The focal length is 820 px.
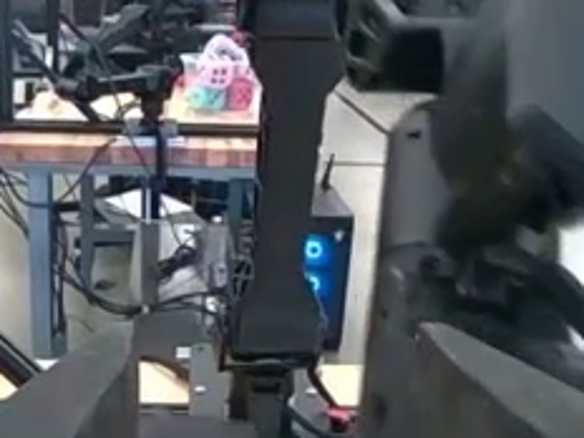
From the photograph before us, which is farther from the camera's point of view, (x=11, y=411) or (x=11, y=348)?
(x=11, y=348)

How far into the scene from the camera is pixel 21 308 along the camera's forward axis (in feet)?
8.703

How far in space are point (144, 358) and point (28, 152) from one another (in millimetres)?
1082

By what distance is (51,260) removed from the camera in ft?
6.216

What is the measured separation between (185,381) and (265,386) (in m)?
0.150

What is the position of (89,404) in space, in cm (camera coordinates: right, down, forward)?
(-1.9, 1.8, 7.7)

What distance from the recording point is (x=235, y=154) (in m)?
1.902

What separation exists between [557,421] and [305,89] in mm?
463

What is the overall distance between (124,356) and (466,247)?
0.197 metres

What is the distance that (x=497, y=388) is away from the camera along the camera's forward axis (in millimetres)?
88

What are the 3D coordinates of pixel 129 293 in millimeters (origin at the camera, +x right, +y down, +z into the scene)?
(-562, 254, 2778)

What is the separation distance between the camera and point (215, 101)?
2135mm

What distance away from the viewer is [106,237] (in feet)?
10.171

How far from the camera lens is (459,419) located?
0.313 ft

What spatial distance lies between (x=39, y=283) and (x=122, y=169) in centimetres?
34.2

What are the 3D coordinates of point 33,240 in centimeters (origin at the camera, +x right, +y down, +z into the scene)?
(-60.9, 5.0, 187.9)

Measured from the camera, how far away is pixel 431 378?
0.104m

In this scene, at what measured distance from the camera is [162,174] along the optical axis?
6.135 ft

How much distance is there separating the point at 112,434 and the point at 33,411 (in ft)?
0.038
